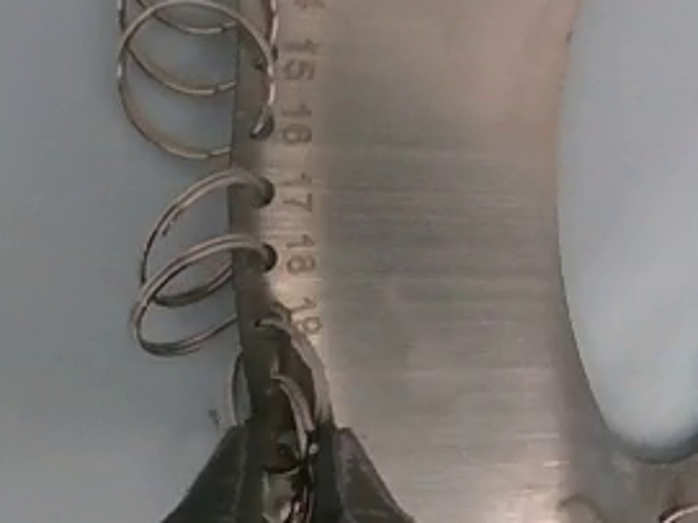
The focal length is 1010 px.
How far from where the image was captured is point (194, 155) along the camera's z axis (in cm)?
14.0

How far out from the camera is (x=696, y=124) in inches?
6.16

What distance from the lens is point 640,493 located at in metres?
0.164

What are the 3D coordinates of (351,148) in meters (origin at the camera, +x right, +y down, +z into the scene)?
(0.000, -0.015, 0.139)

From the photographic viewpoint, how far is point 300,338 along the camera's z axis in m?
0.139

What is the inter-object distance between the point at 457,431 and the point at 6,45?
0.084 m

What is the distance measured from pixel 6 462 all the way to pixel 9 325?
2.0 centimetres

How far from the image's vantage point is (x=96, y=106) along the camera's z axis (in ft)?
0.452

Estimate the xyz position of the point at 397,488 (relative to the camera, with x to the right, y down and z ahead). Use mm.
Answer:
(7, 34, 150)

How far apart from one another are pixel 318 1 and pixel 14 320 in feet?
0.199

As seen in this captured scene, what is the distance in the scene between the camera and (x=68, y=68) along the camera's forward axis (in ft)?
0.446

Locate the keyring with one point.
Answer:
(421, 222)

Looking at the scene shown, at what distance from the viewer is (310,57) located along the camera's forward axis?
0.136 meters

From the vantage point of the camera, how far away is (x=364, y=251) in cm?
14.2

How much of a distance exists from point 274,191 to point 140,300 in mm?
25
